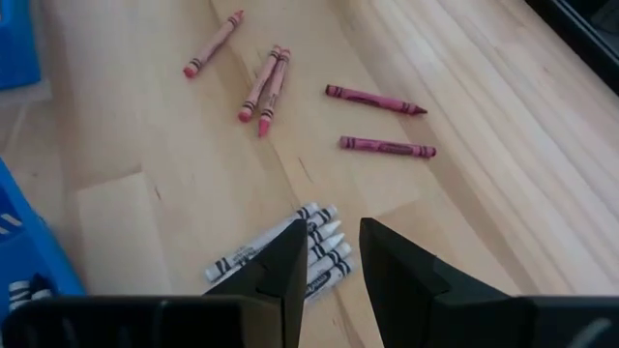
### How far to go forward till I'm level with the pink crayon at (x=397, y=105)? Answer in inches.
Still 7.1 in.

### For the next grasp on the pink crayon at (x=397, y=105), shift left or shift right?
For the pink crayon at (x=397, y=105), it's right.

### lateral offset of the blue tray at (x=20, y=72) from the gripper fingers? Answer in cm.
About 20.4 cm left.

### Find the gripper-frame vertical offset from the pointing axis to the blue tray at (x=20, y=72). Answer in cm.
You'd move 4.8 cm up.

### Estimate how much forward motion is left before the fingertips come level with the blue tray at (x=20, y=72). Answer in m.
About 0.124 m.

